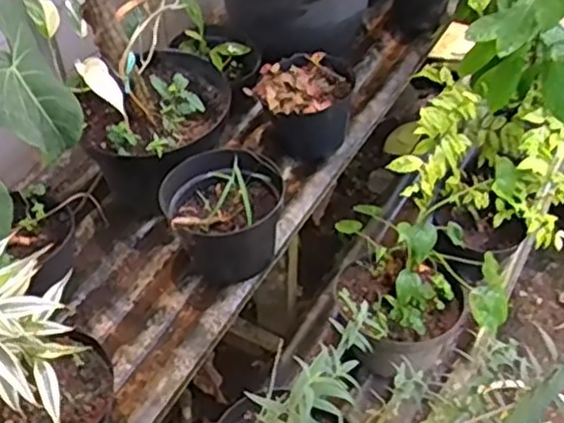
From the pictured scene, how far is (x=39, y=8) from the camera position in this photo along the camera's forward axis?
105.8 cm

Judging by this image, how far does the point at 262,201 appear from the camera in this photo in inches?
43.17

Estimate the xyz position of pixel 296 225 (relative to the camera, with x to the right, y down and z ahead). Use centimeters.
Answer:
(2.2, 2.3, 121.5)

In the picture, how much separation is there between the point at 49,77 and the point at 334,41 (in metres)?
0.733

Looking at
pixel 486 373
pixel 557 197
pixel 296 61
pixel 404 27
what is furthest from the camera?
pixel 404 27

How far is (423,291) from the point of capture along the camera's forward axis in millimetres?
1300

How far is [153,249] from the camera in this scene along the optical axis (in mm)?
1161

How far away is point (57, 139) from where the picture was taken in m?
0.913

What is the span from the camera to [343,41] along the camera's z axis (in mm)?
1471

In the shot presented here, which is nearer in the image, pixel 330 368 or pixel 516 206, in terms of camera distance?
pixel 330 368

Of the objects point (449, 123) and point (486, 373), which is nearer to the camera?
point (486, 373)

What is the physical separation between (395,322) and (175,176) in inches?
18.88

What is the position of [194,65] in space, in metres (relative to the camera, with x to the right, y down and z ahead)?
(-0.154, -0.255, 1.206)

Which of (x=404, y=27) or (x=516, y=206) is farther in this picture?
(x=404, y=27)

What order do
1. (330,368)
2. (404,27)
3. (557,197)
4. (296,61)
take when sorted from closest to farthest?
(330,368) → (296,61) → (557,197) → (404,27)

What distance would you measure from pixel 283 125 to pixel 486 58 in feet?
1.404

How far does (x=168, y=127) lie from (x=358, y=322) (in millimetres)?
434

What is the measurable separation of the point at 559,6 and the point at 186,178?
681 mm

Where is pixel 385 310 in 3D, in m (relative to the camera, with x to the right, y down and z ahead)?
(0.184, 0.178, 1.271)

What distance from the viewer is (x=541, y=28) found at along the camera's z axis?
123.0 centimetres

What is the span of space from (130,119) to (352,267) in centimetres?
51.0

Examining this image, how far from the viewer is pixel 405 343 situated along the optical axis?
3.983 feet

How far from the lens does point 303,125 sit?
4.225ft
